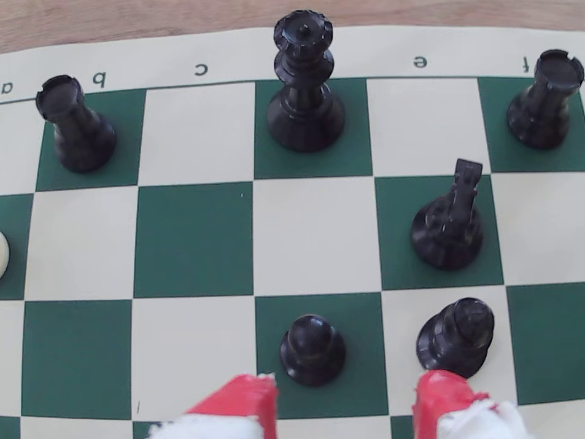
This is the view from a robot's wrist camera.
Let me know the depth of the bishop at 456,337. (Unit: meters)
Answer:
Approx. 0.185 m.
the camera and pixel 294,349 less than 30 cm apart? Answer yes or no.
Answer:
Yes.
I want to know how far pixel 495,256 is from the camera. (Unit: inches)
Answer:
Approx. 8.7 in.
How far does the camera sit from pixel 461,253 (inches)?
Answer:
Approx. 8.5 in.
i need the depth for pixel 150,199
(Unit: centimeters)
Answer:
Approx. 23.4 cm.
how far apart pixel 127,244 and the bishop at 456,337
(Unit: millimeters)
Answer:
Approx. 104 mm.
